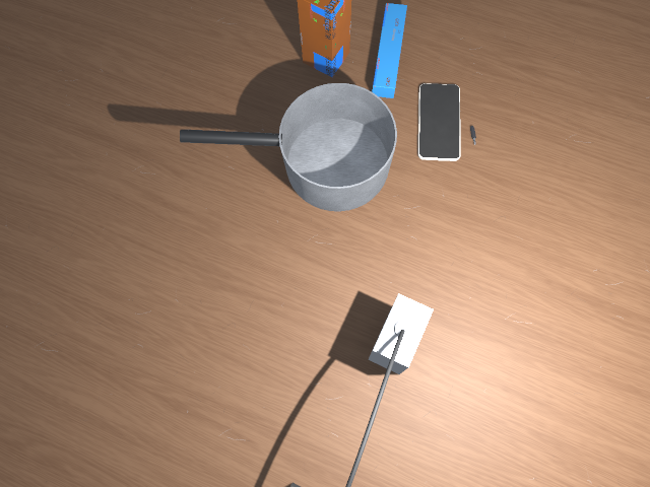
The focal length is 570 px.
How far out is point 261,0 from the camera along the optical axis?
47.04 inches

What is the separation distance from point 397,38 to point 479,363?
2.072 feet

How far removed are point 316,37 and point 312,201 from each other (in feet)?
0.989

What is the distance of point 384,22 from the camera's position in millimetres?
1128

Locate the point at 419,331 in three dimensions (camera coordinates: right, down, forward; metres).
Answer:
(0.140, 0.130, 0.850)

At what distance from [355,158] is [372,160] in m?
0.031

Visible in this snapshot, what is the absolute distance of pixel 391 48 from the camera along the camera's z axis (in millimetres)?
1111

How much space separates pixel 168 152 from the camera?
1.093 meters

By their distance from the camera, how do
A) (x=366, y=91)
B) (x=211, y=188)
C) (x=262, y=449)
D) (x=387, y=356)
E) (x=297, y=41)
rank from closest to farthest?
(x=387, y=356)
(x=262, y=449)
(x=366, y=91)
(x=211, y=188)
(x=297, y=41)

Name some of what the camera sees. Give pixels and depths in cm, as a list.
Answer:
- phone (439, 122): 109.1 cm
- pot (327, 145): 108.6 cm
- box (389, 51): 110.9 cm

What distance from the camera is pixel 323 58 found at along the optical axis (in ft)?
3.578

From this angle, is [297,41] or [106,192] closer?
[106,192]

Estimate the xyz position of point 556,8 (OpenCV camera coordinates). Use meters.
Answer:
(0.466, -0.474, 1.172)

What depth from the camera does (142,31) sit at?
1178 millimetres

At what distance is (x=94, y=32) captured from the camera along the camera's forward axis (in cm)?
118.0

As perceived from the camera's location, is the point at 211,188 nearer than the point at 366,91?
No

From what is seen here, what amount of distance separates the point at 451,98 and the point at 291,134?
316 millimetres

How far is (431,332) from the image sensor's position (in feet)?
3.217
